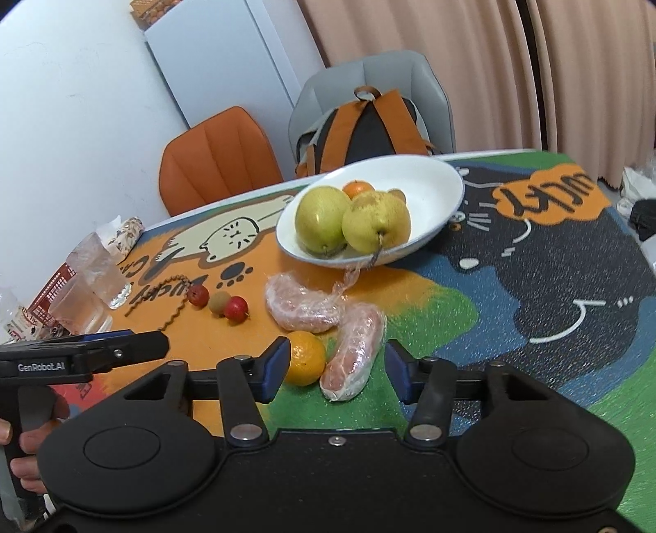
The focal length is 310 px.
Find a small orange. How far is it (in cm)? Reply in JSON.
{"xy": [308, 352], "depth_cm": 20.5}
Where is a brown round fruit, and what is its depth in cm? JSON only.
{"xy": [219, 298], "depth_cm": 30.5}
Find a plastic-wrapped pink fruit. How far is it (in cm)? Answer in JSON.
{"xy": [297, 308], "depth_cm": 25.4}
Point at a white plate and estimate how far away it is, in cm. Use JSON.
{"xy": [431, 185], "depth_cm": 33.0}
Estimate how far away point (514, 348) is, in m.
0.18
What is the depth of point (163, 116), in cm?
101.5
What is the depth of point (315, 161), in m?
0.72
